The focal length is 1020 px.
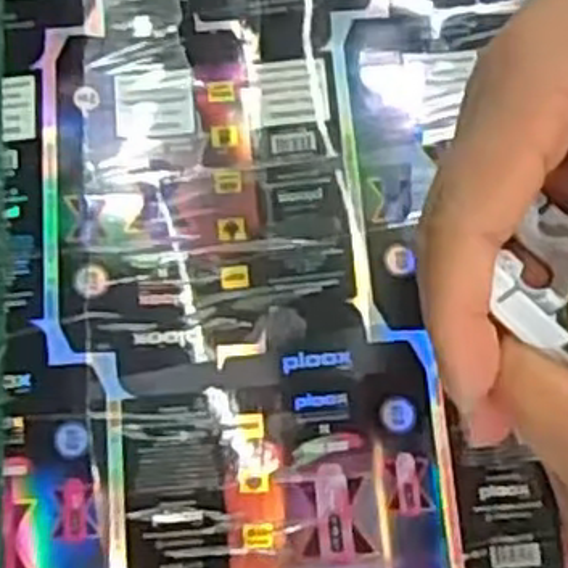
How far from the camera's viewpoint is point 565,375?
236 millimetres

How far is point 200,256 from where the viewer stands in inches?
19.19

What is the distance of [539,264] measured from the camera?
26.4 centimetres

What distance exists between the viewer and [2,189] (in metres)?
0.490

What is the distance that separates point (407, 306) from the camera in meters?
0.480

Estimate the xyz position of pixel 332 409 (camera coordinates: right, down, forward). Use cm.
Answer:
(2.2, 5.7, 46.9)

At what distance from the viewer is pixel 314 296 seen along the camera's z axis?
48.3cm

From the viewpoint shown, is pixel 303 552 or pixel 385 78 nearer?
pixel 303 552

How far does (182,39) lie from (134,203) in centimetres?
9.1

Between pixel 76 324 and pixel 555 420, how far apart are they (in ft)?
0.941

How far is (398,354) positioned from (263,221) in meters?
0.092

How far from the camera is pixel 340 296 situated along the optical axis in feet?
1.581

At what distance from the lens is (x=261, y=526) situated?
1.500ft

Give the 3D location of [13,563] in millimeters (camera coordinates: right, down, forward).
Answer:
(-117, 120, 445)

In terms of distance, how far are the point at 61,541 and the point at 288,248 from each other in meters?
0.167

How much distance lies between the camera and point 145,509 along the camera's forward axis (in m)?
0.453

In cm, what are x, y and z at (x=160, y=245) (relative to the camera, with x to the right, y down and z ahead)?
(-6.0, -1.9, 48.7)

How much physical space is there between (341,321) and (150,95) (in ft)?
0.490

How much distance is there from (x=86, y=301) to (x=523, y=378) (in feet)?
0.911
